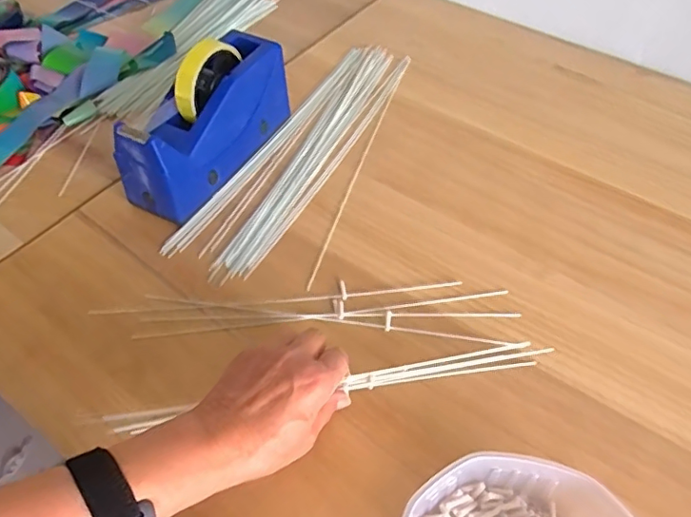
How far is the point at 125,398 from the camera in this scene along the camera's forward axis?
15.78 inches

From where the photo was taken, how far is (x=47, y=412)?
0.39 meters

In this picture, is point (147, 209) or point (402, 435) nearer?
point (402, 435)

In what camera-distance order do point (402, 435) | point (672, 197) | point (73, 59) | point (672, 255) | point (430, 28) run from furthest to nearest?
point (430, 28) > point (73, 59) > point (672, 197) > point (672, 255) > point (402, 435)

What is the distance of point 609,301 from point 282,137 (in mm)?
378

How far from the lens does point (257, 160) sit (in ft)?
1.89

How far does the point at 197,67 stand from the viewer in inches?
19.30

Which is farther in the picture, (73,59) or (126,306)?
(73,59)

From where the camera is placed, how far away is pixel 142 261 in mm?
492

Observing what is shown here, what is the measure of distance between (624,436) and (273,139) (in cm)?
44.3

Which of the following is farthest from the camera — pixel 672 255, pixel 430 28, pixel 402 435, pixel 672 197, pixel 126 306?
pixel 430 28

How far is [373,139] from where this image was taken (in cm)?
60.7

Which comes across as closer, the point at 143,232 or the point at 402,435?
the point at 402,435

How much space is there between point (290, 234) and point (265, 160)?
11.1cm

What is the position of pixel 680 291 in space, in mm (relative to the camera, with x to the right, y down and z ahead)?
(305, 30, 484)

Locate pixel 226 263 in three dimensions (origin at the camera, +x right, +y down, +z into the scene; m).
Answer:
(-0.110, 0.005, 0.489)

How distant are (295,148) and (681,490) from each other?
0.47 metres

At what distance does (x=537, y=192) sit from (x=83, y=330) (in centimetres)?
45.6

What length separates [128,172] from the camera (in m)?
0.49

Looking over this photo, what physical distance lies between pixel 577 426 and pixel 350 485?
17.8cm

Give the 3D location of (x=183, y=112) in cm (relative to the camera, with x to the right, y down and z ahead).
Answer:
(-15.3, -13.8, 50.2)

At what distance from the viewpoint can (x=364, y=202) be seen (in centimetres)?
54.5

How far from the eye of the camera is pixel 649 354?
44.7 centimetres
